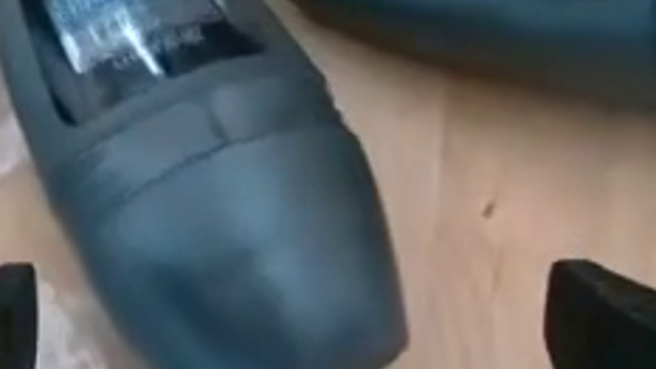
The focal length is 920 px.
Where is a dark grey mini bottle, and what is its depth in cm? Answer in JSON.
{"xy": [201, 156], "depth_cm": 12.7}
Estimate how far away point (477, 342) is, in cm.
15.6
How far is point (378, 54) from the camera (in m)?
0.176
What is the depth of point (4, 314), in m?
0.091
